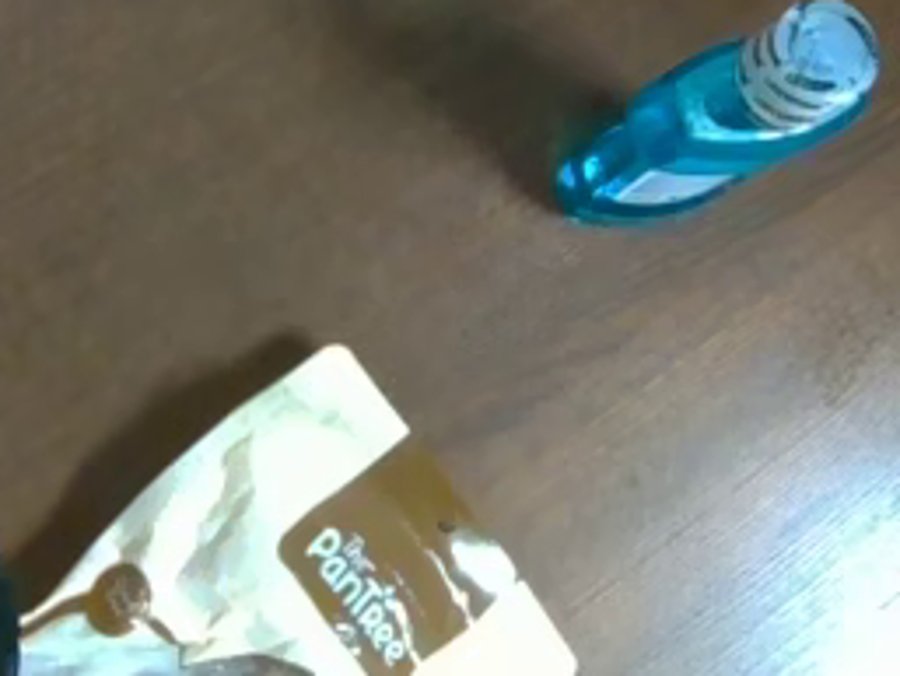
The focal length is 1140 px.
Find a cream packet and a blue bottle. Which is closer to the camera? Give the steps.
Cream packet: pixel (288, 642), depth ≈ 38.3 cm
Blue bottle: pixel (768, 92), depth ≈ 32.8 cm
Comparison: 32.8 < 38.3
Closer to the camera: blue bottle
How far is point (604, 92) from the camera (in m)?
0.487
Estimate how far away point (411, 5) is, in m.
0.476
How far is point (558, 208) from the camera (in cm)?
47.2
